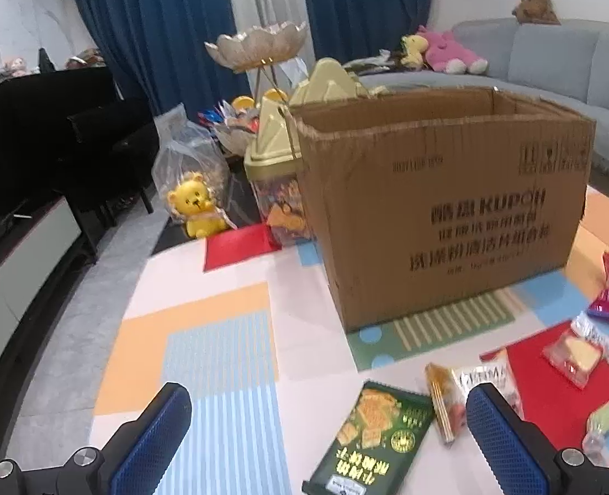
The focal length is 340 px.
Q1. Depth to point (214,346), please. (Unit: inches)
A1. 10.8 inches.

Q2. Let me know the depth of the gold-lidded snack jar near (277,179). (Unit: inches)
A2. 13.8 inches.

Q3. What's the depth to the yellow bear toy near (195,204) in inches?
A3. 17.0 inches.

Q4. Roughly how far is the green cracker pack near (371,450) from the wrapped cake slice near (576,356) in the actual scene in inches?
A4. 6.2 inches.

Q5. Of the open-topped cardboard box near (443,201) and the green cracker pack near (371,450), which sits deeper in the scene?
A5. The open-topped cardboard box.

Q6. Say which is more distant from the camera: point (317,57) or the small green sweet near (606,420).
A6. Point (317,57).

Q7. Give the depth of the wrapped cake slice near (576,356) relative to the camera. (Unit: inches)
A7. 6.7 inches.

